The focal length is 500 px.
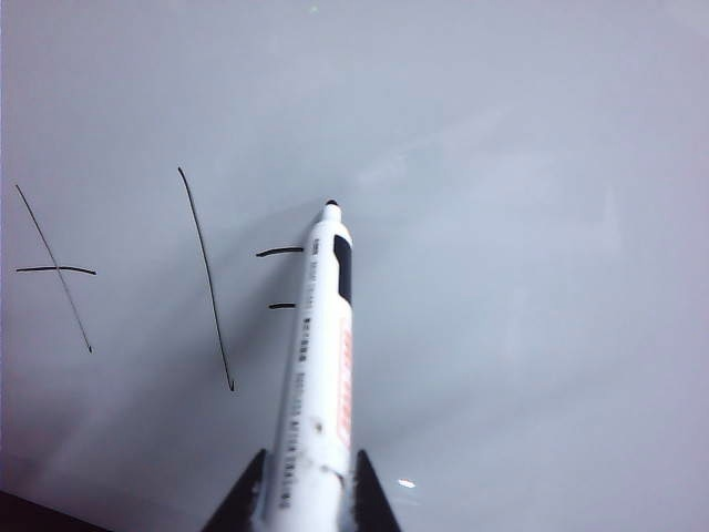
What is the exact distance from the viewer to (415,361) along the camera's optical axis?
0.717 ft

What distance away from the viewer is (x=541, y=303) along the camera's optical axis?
182 mm

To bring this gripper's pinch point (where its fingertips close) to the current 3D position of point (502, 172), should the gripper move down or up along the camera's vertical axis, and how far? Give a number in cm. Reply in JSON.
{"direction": "up", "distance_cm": 6.7}

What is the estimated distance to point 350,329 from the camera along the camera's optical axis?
0.416 ft

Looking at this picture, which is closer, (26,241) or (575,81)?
(575,81)

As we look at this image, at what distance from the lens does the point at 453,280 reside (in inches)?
7.45

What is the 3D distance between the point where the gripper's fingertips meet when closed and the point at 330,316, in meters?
0.036

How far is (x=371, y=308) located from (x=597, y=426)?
0.103 metres

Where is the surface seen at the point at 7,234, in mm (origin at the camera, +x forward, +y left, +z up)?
(265, 186, 16)

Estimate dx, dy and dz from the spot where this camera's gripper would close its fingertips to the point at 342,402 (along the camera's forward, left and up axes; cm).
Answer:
(0.9, -0.5, 0.8)

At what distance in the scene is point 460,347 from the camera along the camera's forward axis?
0.206 metres

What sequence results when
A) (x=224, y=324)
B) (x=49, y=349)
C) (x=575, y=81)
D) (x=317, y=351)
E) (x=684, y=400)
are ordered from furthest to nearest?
(x=49, y=349), (x=224, y=324), (x=684, y=400), (x=575, y=81), (x=317, y=351)

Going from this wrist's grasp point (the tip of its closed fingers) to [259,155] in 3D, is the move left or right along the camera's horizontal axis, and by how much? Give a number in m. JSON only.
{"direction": "left", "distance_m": 0.029}

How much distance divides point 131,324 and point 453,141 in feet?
0.665

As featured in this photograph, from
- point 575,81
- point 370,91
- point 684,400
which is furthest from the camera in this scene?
point 684,400

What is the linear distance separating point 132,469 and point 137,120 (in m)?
0.282

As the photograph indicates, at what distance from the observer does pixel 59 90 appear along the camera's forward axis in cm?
20.2

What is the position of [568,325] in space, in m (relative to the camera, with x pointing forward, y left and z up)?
(0.183, -0.075, -0.022)

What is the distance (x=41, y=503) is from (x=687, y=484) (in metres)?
0.541

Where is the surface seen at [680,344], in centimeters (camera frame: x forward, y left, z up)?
(17.3, -10.9, -2.7)

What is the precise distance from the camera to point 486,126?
155 mm

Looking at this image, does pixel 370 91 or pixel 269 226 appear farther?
pixel 269 226

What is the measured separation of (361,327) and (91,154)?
0.136 meters

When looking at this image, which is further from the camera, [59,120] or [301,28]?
[59,120]

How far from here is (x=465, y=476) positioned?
25.0 cm

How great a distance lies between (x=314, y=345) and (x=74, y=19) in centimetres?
15.8

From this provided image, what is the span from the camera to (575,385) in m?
0.197
